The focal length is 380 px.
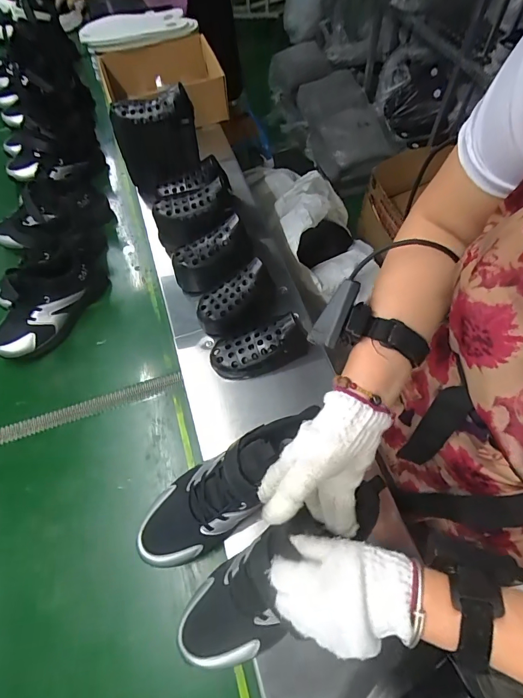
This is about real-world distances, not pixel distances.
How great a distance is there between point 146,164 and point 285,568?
822 mm

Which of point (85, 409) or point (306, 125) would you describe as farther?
point (306, 125)

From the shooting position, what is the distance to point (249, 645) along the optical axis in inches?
16.53

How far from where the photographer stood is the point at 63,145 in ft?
2.698

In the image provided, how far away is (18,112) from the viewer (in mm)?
983

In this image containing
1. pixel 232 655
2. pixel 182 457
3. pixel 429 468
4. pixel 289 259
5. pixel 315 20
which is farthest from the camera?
pixel 315 20

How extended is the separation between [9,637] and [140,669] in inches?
6.84

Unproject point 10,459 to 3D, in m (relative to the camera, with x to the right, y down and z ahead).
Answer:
(-0.392, 0.172, 0.592)

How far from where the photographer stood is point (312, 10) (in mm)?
1470

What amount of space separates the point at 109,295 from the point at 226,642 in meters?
0.600

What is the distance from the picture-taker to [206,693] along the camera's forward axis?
47.3 centimetres

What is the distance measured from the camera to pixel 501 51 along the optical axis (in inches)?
41.15

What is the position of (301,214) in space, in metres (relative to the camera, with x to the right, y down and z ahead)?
(0.098, -0.326, 0.922)

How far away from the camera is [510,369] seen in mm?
269

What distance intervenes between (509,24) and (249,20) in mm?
1288

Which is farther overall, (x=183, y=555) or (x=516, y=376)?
(x=183, y=555)

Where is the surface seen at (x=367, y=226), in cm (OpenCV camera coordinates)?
(33.8, -39.0, 121.1)

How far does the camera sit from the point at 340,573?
32.5 cm

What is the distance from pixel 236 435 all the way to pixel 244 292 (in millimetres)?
224

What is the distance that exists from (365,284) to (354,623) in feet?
2.560

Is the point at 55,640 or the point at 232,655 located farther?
the point at 55,640

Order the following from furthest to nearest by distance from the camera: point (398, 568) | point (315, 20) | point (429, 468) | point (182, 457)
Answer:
point (315, 20)
point (182, 457)
point (429, 468)
point (398, 568)

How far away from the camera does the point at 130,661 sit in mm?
494
